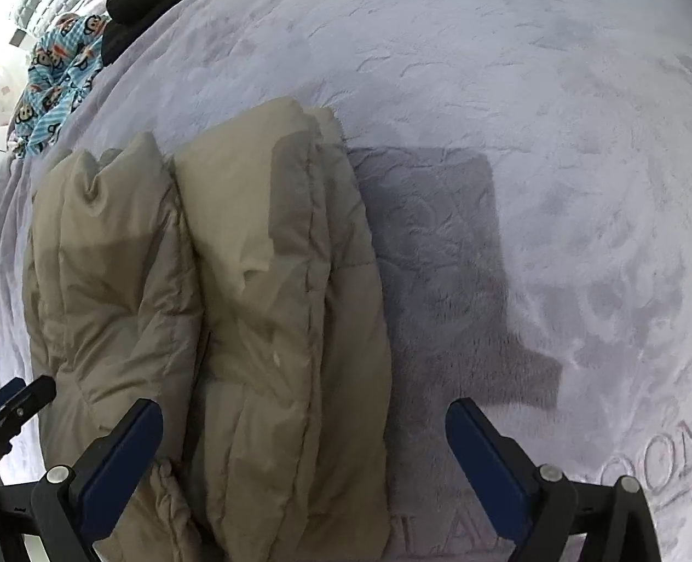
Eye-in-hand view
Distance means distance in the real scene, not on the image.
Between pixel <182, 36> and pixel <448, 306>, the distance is 476 mm.
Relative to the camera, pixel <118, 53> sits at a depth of 406 mm.
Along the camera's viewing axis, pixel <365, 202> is 203 mm out.
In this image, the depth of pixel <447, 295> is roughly 179 mm.
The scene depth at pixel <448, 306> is 178 mm.
